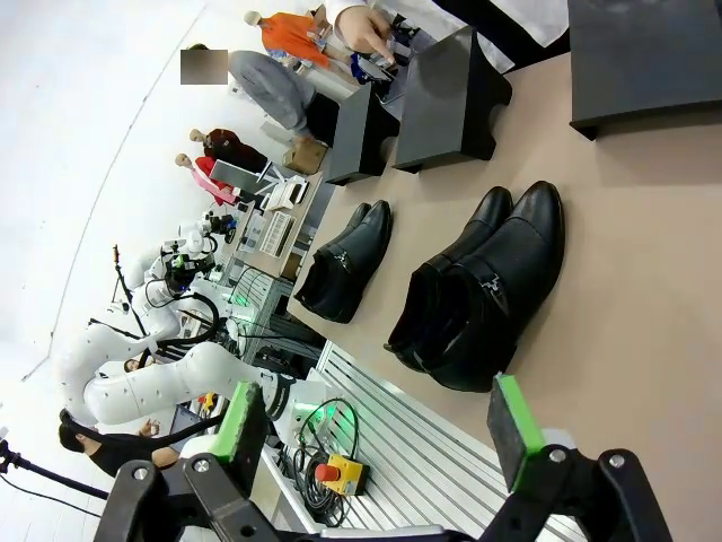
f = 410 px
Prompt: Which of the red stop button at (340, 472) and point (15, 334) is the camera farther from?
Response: point (15, 334)

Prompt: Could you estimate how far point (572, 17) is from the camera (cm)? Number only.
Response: 40.2

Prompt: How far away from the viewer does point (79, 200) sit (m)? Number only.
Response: 3.840

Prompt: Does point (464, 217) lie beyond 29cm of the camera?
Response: yes

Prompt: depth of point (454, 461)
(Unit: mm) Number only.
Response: 632

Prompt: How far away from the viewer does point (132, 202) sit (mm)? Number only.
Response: 4188

